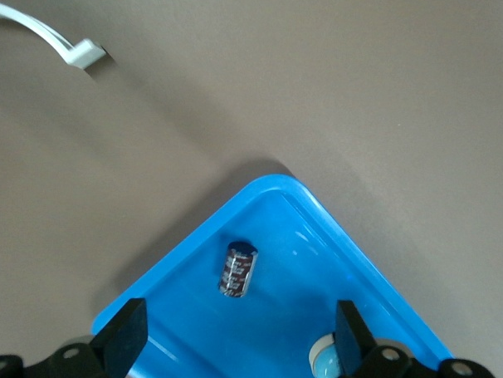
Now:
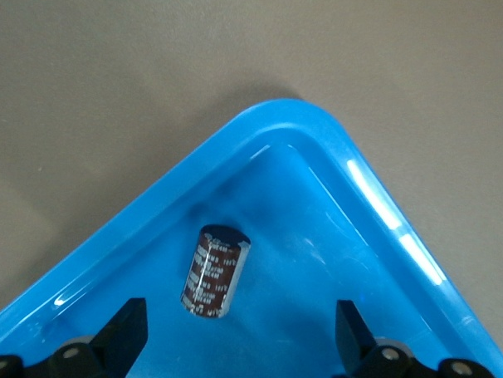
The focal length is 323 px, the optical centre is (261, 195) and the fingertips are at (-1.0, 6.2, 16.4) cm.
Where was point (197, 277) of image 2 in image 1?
[228, 274]
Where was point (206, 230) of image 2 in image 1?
[231, 246]
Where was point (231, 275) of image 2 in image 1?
[248, 271]
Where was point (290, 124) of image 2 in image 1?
[276, 187]
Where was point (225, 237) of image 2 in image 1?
[243, 249]
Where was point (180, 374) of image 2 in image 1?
[217, 334]
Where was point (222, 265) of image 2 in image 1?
[243, 266]
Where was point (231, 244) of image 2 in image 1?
[247, 254]
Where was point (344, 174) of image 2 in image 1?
[310, 212]
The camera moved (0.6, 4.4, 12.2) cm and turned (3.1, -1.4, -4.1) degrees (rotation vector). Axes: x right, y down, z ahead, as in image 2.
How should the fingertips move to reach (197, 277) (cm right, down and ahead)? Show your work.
Match in image 1: (228, 274)
Lens distortion: small
Without the rotation = (228, 274) rotated by (-3.1, 1.4, 4.1) degrees = (229, 290)
Shift in x = 229 − 197 = 32 px
Pixels from centre = 229 − 261 = -32 px
Depth = (focal length × move right − pixels from centre × move ahead) / shift = (323 × 0.6 − (-32) × 12.2) / 32 = (193.8 − (-390.4)) / 32 = 584.2 / 32 = 18.3 cm
Right of the camera = (x − centre x) × depth / focal length = (197 − 261) × 18.3 / 323 = -3.6 cm
Down from the camera = (y − centre y) × depth / focal length = (277 − 195) × 18.3 / 323 = 4.6 cm
From the fingertips = (right, down, depth) − fingertips = (-3.6, 4.6, 18.3) − (-1.0, 6.2, 16.4) = (-2.6, -1.6, 1.9) cm
Would the fingertips close on that exact spot? no
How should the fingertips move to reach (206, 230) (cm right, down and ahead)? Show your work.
Match in image 1: (231, 246)
Lens distortion: small
Without the rotation = (231, 246) rotated by (-3.1, 1.4, 4.1) degrees = (234, 262)
Shift in y = 262 − 230 = 32 px
Pixels from centre = 262 − 195 = 67 px
Depth = (focal length × move down − pixels from centre × move ahead) / shift = (323 × 4.4 − 67 × 12.2) / 32 = (1421.2 − 817.4) / 32 = 603.8 / 32 = 18.9 cm
Right of the camera = (x − centre x) × depth / focal length = (206 − 261) × 18.9 / 323 = -3.2 cm
Down from the camera = (y − centre y) × depth / focal length = (230 − 195) × 18.9 / 323 = 2.0 cm
From the fingertips = (right, down, depth) − fingertips = (-3.2, 2.0, 18.9) − (-1.0, 6.2, 16.4) = (-2.2, -4.2, 2.5) cm
Would the fingertips close on that exact spot? no
